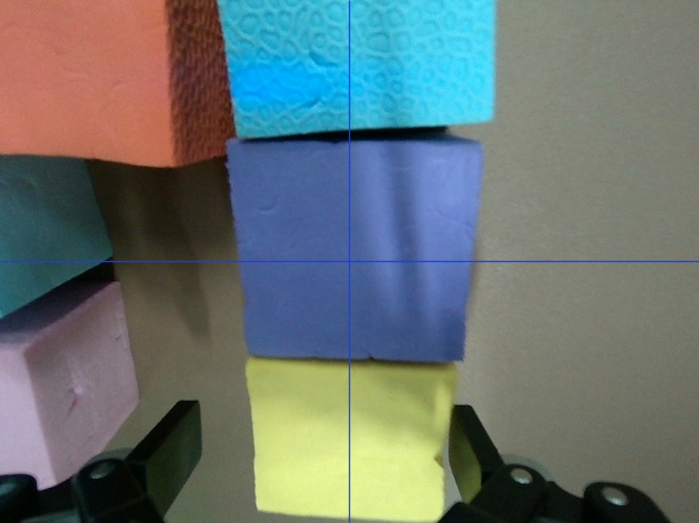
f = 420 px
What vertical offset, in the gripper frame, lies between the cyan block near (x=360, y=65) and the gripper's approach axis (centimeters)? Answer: Moving 11.1 centimetres up aligns it.
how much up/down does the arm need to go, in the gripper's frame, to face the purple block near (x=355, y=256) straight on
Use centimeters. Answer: Just 6.9 centimetres up.
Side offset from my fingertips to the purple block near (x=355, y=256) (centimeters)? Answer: About 1.1 centimetres right, I think.
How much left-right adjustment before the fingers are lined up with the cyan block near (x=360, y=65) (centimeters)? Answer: Approximately 1.2 centimetres right.
